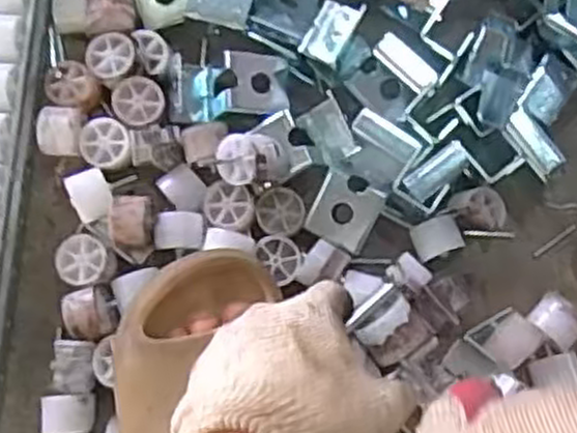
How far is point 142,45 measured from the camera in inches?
23.46

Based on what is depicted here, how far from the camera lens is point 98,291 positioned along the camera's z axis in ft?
1.866

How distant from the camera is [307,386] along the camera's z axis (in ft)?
1.315

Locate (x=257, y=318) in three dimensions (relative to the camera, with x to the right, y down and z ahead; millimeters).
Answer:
(-15, 54, 435)

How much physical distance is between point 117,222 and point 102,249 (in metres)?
0.026

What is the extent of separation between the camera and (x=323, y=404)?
1.296ft

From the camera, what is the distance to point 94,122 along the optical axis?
1.925 ft

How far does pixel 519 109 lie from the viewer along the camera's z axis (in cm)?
55.9

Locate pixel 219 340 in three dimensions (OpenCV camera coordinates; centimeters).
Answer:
(-3.5, 6.6, 44.0)

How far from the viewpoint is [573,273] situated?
578mm

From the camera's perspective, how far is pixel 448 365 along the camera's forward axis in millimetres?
561

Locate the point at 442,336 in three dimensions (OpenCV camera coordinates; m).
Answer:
(0.108, 0.083, 0.563)

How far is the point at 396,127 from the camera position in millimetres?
569
